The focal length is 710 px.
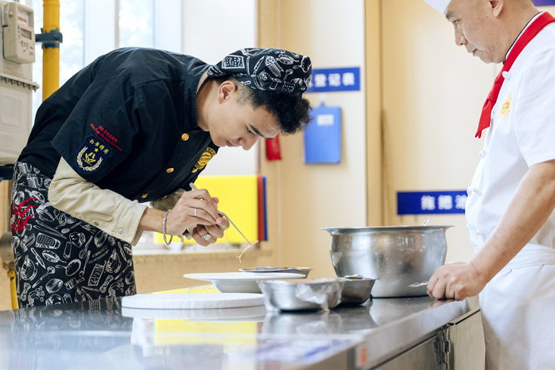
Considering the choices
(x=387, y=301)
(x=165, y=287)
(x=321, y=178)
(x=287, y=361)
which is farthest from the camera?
(x=321, y=178)

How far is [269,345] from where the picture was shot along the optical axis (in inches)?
32.7

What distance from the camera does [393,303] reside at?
4.34ft

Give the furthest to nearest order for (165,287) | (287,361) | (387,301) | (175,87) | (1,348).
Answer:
(165,287) > (175,87) > (387,301) > (1,348) > (287,361)

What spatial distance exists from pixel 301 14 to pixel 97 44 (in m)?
1.42

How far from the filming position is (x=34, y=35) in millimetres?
2163

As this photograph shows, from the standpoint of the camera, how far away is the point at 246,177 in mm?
3833

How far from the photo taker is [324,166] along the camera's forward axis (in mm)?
4267

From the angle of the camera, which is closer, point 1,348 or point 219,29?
point 1,348

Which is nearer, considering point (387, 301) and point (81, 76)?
point (387, 301)

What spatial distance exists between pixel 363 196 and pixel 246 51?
2631 millimetres

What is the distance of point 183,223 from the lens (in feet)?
4.99

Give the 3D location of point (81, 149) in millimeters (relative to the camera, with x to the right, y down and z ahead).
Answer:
(-414, -76, 1523)

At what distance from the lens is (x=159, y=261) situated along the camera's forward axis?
341cm

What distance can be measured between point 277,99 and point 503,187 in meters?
0.54

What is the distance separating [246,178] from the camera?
12.6 feet

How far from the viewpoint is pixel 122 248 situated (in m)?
1.84

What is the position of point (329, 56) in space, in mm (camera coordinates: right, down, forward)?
(315, -780, 4261)

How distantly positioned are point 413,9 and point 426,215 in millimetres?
1300

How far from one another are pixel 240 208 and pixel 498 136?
2.51 metres

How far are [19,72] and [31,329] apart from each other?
1.27 m

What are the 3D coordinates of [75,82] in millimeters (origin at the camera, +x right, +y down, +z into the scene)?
(-487, -248, 1728)

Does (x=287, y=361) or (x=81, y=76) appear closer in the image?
(x=287, y=361)
